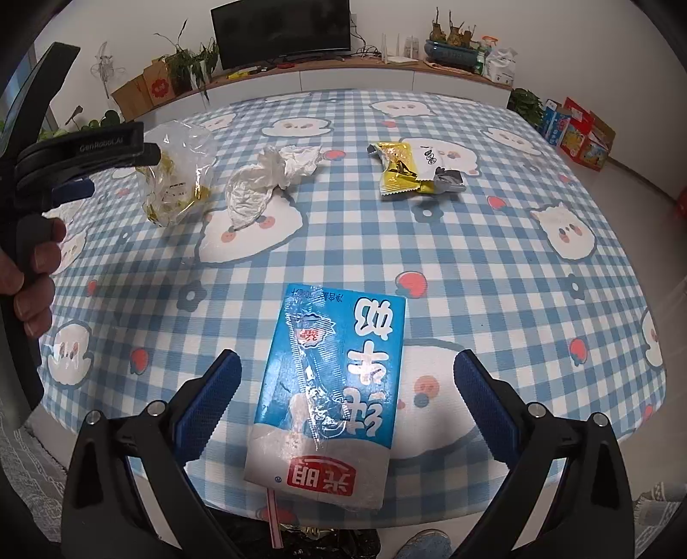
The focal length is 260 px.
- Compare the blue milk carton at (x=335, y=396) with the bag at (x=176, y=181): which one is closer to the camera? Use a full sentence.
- Between the blue milk carton at (x=335, y=396) and the bag at (x=176, y=181), the one that comes first in depth is the blue milk carton.
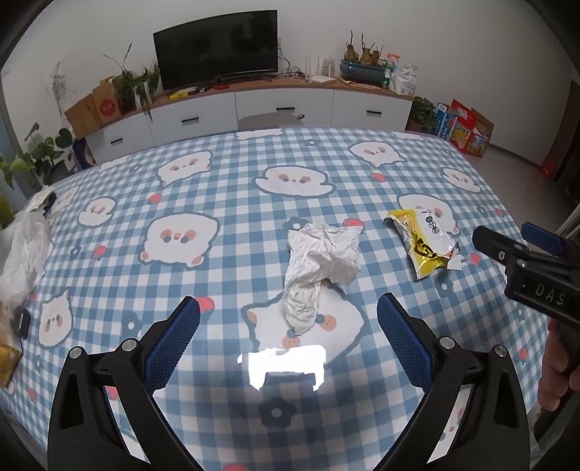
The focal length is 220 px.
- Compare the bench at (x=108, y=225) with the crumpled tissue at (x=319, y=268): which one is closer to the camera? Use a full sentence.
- Between the bench at (x=108, y=225) and the crumpled tissue at (x=319, y=268), the one that comes first in depth is the crumpled tissue.
